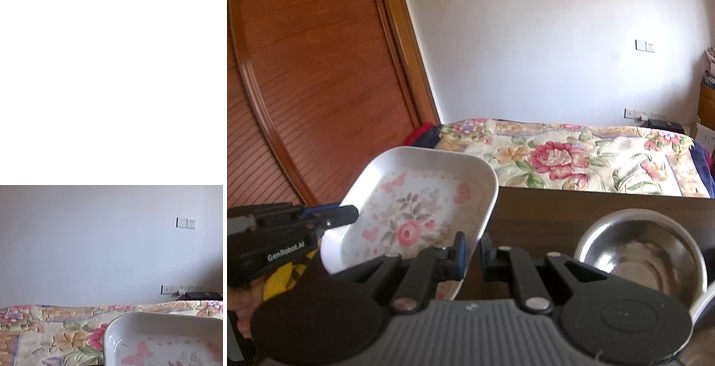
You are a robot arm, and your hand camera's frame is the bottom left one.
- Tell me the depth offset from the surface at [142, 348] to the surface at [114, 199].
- 5.2 feet
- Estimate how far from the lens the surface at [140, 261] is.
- 6.3 feet
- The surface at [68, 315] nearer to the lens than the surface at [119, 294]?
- yes
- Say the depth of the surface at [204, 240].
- 6.3 feet
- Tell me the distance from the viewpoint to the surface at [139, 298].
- 6.6 feet
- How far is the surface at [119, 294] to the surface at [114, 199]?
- 2.5 feet
